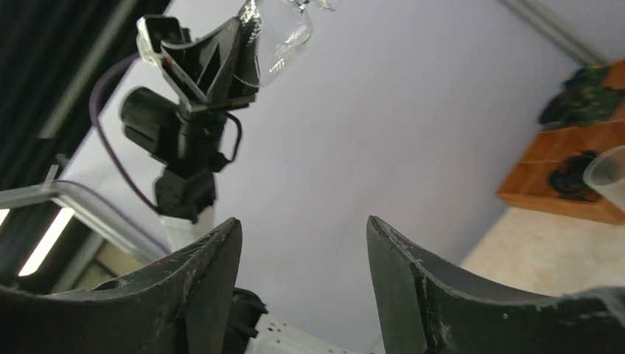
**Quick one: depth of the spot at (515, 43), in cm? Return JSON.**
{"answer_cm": 71.5}

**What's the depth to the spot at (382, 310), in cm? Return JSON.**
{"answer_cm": 11.5}

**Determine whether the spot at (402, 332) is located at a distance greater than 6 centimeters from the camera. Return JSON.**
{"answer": true}

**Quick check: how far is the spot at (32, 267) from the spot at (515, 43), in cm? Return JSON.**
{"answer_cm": 408.0}

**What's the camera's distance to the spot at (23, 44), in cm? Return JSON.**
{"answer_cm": 176.1}

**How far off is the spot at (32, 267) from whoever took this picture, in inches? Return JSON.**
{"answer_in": 119.1}

